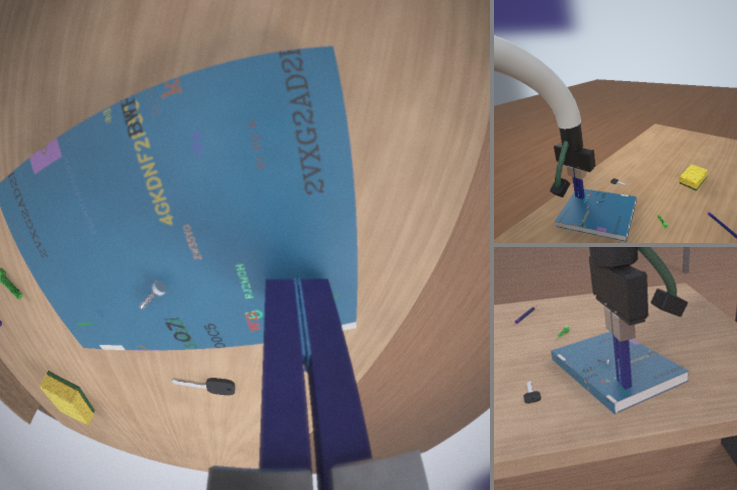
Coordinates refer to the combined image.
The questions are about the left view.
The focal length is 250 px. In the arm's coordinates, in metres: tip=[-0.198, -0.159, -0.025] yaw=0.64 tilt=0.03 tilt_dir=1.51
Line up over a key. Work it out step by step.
Key: pixel (211, 385)
Where the gripper would land: (296, 287)
Error right in the picture ~ -0.061 m
Error up in the picture ~ -0.119 m
Picture right, in the arm's axes = (cos(yaw), sin(yaw)) = (cos(0.64), sin(0.64)) = (0.802, 0.597)
Picture up, in the arm's axes = (-sin(yaw), cos(yaw)) = (-0.597, 0.802)
Move = error right * picture right + error up * picture up = -0.061 * (0.802, 0.597) + (-0.119) * (-0.597, 0.802) = (0.022, -0.132) m
Goal = tip + move = (-0.198, -0.159) + (0.022, -0.132) = (-0.176, -0.291) m
Length of the move = sqrt(0.022**2 + (-0.132)**2) = 0.134 m
Lined up before the move (within 0.02 m)? 0.134 >= 0.02, so no
